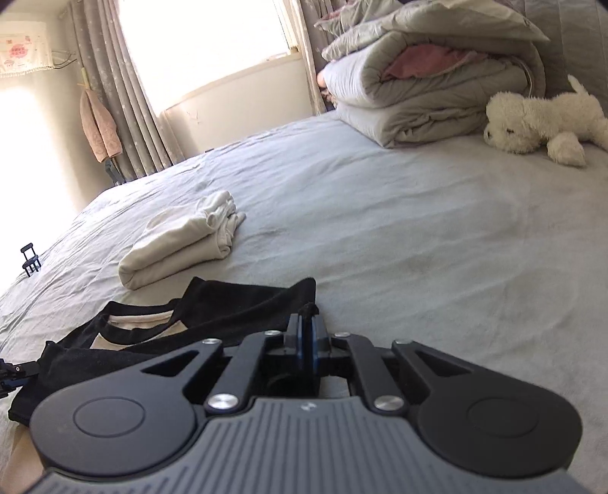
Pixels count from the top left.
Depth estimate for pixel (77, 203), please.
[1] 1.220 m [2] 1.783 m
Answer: 2
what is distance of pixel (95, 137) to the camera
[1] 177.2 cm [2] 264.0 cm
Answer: 1
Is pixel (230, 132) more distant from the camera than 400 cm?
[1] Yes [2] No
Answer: 2
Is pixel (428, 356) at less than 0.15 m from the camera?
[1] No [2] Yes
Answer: 2
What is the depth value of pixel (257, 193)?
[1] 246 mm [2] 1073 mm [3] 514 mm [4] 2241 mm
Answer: 3
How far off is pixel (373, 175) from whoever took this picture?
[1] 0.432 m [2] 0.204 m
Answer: 1
